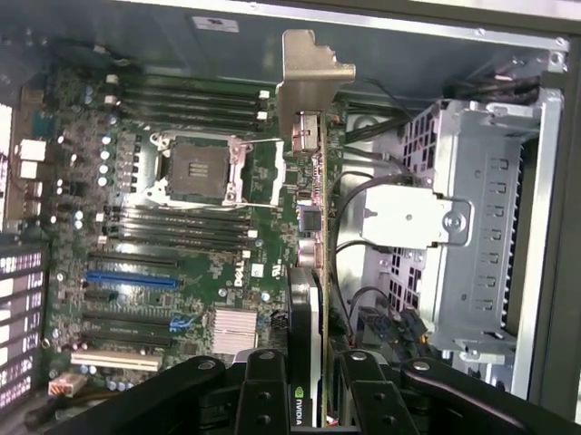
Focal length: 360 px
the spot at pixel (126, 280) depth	35.7 centimetres.
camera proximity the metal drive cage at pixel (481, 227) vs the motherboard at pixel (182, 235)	The metal drive cage.
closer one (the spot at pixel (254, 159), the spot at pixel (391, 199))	The spot at pixel (391, 199).
